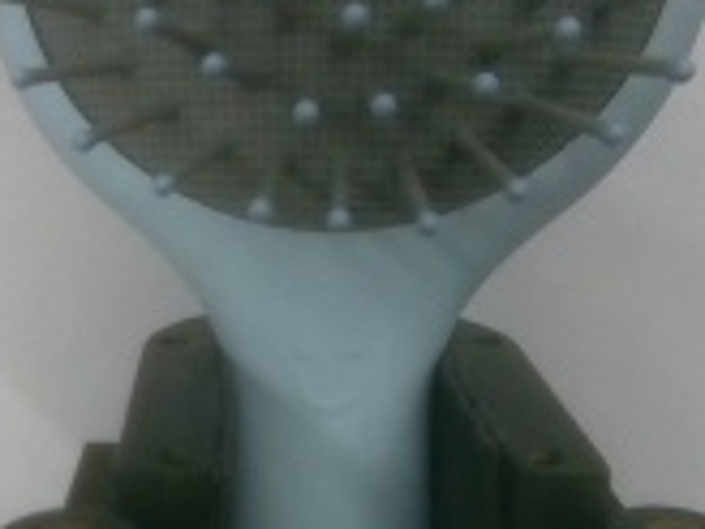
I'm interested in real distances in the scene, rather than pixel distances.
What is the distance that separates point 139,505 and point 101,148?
0.033m

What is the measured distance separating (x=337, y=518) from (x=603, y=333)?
0.102 metres

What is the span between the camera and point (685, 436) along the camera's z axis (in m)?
0.169

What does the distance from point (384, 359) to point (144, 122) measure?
30mm

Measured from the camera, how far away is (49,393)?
6.26 inches

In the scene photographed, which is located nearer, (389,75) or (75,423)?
(389,75)

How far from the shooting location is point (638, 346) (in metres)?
0.173

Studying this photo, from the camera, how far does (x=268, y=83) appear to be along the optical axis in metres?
0.079

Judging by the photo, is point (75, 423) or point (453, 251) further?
point (75, 423)

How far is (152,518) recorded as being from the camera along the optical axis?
0.220 ft

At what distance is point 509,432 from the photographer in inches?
3.00

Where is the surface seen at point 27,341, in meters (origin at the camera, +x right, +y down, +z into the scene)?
(-0.058, 0.014, 0.162)

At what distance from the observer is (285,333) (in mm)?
84

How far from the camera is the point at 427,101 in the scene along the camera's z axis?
8.0 cm

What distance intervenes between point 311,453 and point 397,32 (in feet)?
0.121

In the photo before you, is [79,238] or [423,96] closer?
[423,96]

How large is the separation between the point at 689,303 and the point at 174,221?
12.1 cm

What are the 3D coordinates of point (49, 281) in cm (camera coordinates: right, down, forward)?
(-5.5, 0.3, 16.5)

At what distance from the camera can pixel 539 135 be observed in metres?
0.083

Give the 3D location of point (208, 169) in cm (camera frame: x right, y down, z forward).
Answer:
(-1.3, -0.8, 8.1)

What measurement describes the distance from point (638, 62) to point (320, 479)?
0.144 ft
